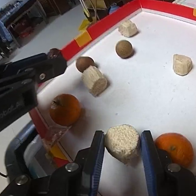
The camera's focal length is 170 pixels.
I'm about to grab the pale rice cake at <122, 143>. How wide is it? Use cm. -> It's about 2.9 cm across.
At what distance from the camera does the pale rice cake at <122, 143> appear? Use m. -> I'd say 0.115 m.
